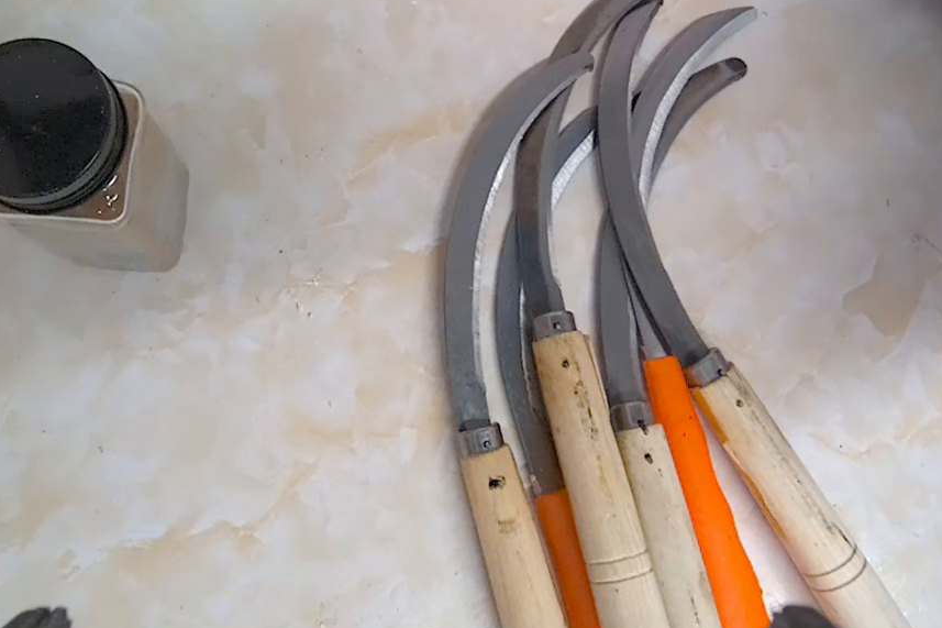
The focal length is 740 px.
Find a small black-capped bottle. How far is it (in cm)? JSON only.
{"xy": [66, 157], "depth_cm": 19.2}
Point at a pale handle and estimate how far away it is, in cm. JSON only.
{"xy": [609, 524], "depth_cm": 26.1}
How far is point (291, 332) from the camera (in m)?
0.290
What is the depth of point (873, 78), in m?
0.348
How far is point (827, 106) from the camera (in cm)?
34.2
